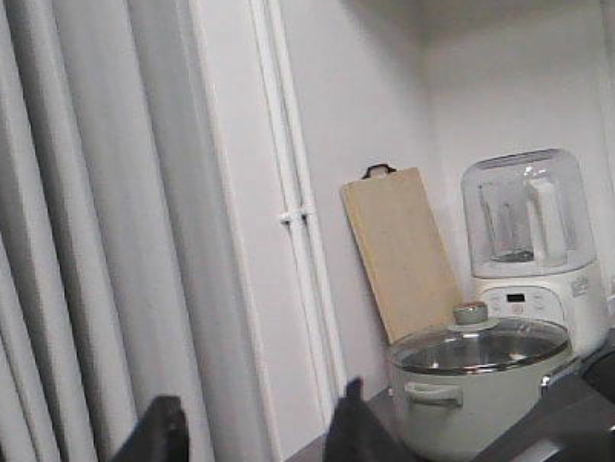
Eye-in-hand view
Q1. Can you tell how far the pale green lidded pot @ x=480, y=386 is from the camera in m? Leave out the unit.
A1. 1.0

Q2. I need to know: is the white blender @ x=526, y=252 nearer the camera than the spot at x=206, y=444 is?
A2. no

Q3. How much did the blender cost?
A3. I can't tell the blender's price from the photo.

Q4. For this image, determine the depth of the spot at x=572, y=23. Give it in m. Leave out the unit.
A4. 1.5

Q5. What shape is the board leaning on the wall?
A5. Rectangular

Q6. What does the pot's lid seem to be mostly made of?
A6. Clear glass

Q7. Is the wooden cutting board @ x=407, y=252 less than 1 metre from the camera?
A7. no

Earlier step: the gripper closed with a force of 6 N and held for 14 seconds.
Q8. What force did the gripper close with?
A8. 6 N

